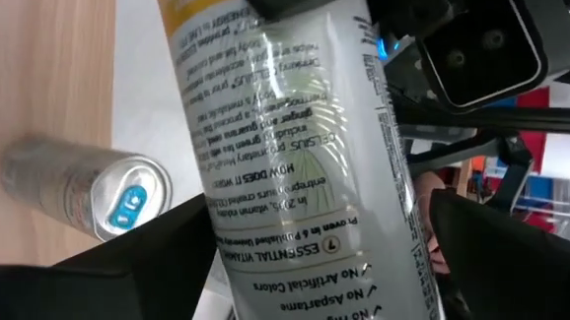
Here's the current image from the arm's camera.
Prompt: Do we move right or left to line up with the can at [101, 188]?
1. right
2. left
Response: 2.

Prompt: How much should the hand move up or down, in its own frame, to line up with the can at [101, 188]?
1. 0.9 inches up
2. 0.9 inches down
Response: 2.

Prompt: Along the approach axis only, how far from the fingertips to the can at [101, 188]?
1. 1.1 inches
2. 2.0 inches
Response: 2.

